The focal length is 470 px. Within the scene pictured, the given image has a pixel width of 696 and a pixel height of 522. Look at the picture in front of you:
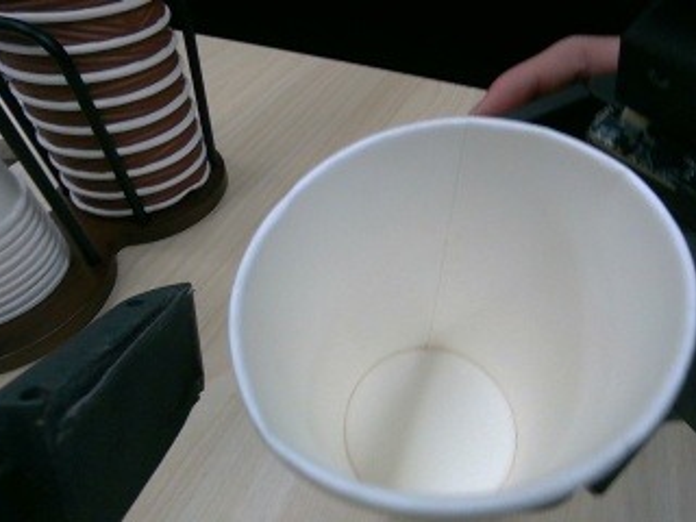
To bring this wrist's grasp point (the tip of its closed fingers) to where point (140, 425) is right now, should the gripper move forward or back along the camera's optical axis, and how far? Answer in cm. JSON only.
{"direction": "back", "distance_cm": 3.9}

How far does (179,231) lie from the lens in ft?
1.006

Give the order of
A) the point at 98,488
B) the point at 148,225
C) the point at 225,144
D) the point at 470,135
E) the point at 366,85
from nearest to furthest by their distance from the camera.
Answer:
the point at 98,488, the point at 470,135, the point at 148,225, the point at 225,144, the point at 366,85

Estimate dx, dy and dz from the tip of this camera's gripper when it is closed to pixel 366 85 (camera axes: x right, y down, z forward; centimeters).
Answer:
(-0.2, -16.8, 31.9)

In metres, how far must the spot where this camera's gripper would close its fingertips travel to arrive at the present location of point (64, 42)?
0.214

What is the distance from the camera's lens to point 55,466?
58mm

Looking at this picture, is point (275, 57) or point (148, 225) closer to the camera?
point (148, 225)

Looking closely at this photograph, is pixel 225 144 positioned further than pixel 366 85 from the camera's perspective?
No

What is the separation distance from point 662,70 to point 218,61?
0.442 m

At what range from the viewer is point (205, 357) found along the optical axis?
244mm

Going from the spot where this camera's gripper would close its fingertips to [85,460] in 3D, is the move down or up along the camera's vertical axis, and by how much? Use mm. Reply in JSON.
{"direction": "down", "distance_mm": 17}

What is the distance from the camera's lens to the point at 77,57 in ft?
0.754

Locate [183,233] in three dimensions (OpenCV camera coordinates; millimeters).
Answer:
(-102, -17, 307)

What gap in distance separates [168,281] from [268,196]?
0.089 meters

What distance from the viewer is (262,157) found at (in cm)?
36.1

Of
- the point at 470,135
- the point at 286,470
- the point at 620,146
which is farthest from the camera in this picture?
the point at 286,470

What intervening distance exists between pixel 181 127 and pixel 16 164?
17.3 centimetres

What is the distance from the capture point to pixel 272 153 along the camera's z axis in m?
0.364

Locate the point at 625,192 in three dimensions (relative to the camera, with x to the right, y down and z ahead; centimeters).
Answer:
(5.0, -1.2, 8.1)

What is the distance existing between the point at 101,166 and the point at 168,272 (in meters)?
0.068

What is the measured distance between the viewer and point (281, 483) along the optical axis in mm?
200

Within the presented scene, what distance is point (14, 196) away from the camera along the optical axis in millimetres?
236

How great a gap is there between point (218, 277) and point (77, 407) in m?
0.224

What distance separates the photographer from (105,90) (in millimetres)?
244

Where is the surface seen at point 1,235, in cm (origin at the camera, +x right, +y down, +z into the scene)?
(-15.8, -1.1, 23.0)

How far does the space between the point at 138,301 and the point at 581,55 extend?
15.5cm
